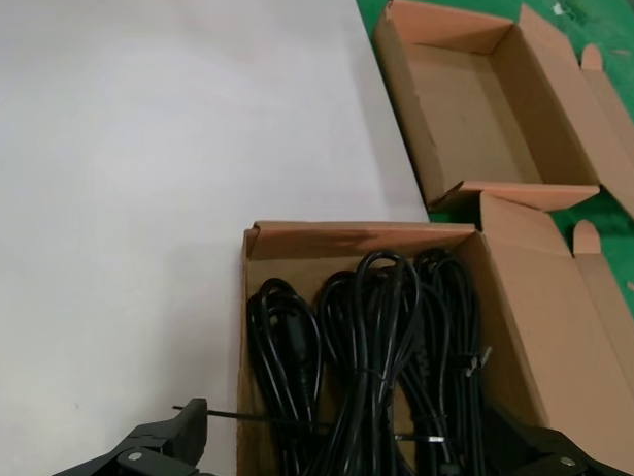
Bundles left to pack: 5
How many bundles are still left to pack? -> There are 5 bundles left to pack.
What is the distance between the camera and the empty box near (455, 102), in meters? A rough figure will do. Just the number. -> 0.48
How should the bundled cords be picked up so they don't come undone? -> Grip the whole bundle gently
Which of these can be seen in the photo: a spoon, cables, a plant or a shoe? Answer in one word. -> Cables
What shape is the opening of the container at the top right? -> It is roughly rectangular.
